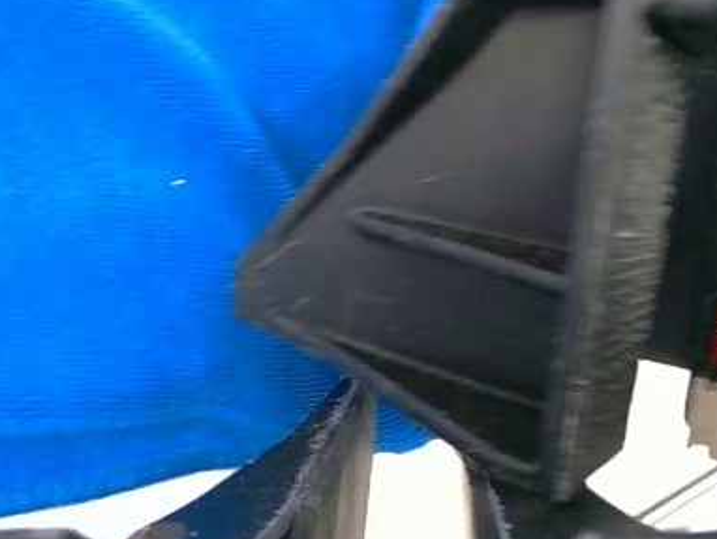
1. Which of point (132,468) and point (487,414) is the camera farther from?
point (132,468)
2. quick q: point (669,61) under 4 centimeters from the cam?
no
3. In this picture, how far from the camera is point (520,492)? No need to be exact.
9 centimeters
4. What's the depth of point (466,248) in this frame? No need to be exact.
10 centimeters
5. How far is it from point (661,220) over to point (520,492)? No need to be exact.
4 centimeters
